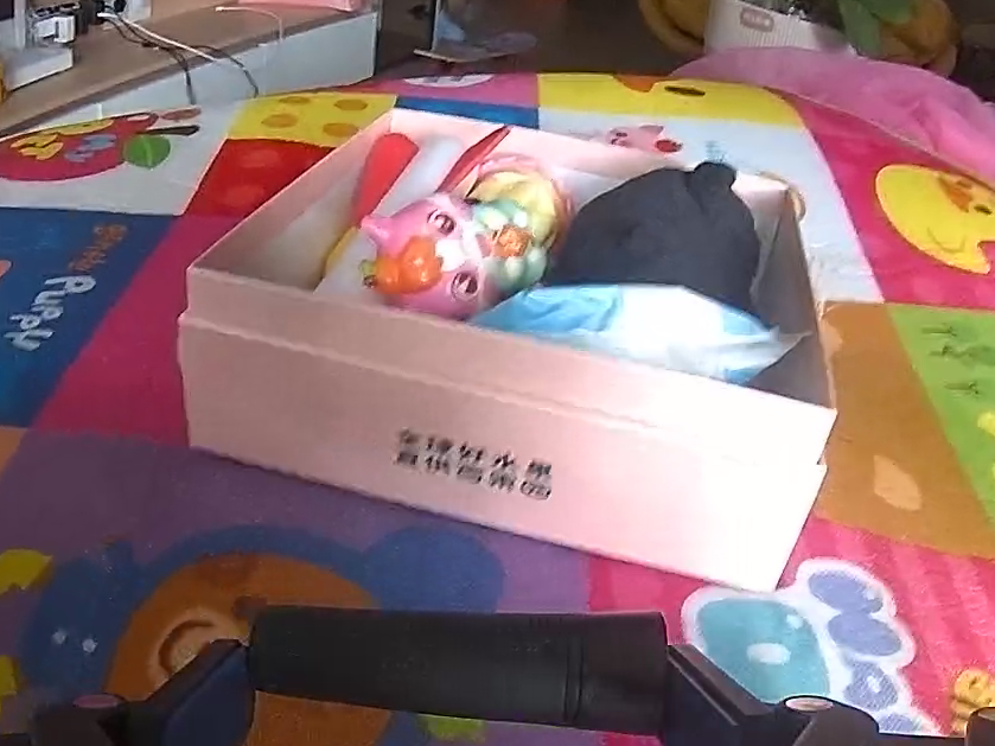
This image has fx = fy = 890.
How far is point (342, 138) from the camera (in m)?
0.532
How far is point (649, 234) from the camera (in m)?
0.332
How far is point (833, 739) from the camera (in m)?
0.087
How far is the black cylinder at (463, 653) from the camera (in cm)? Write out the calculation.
Real size ≈ 1.7 cm
Edge pixels: (462, 719), (464, 612)
Apparent size = sqrt((464 - 462)^2 + (719 - 612)^2) = 107 px
Depth = focal length * real size / apparent size = 890 * 1.7 / 107 = 14.1 cm
